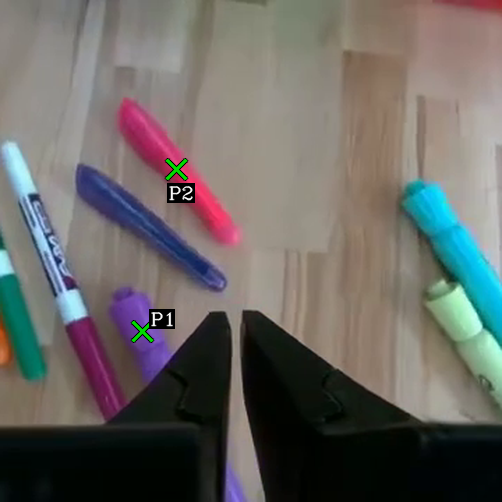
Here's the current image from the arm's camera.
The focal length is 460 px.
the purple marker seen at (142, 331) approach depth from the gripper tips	76 mm.
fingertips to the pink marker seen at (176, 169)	123 mm.
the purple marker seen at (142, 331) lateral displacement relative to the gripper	32 mm to the left.
